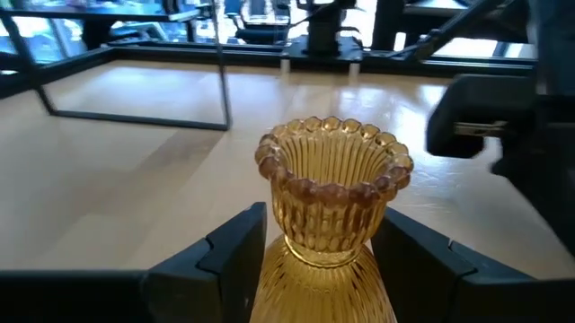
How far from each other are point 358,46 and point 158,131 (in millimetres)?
354

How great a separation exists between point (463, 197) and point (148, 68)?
0.472 meters

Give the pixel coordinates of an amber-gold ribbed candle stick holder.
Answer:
(332, 189)

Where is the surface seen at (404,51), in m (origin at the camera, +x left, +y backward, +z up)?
(-0.177, -0.448, 0.176)

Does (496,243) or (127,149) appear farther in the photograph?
(127,149)

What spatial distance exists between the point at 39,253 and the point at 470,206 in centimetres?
25.8

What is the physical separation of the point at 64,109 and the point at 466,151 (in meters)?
0.393

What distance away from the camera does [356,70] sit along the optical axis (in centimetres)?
44.1

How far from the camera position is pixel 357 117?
309 millimetres

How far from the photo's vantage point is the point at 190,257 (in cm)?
6.4

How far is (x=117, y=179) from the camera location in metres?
0.211

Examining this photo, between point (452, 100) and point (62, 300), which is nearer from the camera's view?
point (62, 300)

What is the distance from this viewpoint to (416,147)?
10.14 inches

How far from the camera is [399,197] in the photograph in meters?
0.199

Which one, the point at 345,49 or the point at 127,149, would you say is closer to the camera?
the point at 127,149

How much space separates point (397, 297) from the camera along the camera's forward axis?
0.084 m

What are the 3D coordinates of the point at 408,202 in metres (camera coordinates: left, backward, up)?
(-0.079, -0.195, -0.025)

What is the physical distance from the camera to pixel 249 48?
50.9cm
